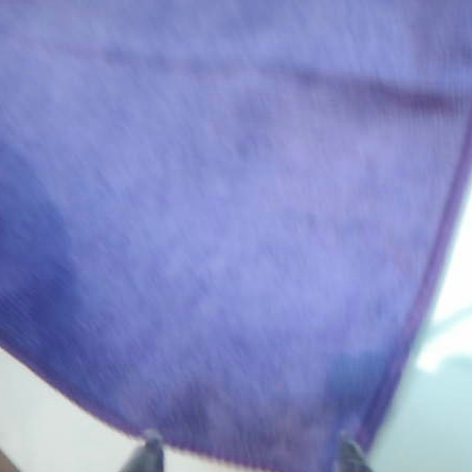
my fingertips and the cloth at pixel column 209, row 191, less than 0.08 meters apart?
No.
